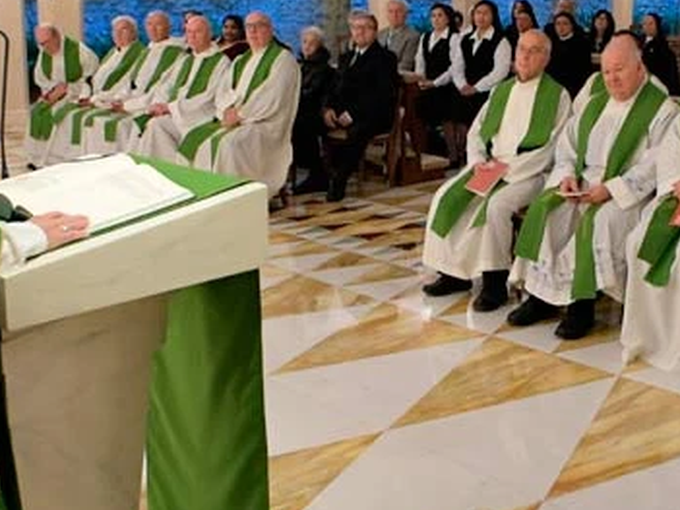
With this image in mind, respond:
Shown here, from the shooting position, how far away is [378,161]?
11.4 metres

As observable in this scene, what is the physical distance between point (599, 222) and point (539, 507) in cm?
213

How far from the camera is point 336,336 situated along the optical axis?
5937 mm

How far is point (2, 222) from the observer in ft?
8.05

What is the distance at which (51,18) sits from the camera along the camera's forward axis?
13255 mm

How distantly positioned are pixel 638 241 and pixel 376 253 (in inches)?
96.9

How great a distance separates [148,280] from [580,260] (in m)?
3.60

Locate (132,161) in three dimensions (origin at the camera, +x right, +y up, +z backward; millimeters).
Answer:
(-462, 211, -2844)

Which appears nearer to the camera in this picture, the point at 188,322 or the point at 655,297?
the point at 188,322

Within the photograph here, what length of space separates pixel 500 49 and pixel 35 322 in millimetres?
7966

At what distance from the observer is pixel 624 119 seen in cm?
597

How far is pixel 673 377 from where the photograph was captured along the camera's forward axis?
17.1 ft

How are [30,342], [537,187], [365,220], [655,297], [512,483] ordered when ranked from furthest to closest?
[365,220]
[537,187]
[655,297]
[512,483]
[30,342]

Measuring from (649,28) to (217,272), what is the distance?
9.04m

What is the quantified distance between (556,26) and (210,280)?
27.4 ft

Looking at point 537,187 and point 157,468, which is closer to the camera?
point 157,468

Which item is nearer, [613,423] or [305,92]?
[613,423]

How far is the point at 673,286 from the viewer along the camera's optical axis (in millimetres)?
5322

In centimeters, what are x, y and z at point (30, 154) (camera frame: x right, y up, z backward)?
(-274, 91, -1138)

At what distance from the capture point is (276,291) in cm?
682

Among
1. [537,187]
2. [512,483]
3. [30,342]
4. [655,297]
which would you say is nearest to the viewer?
[30,342]

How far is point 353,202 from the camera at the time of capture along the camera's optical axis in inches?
377

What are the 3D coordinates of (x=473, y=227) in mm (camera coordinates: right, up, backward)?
(690, 140, -6364)
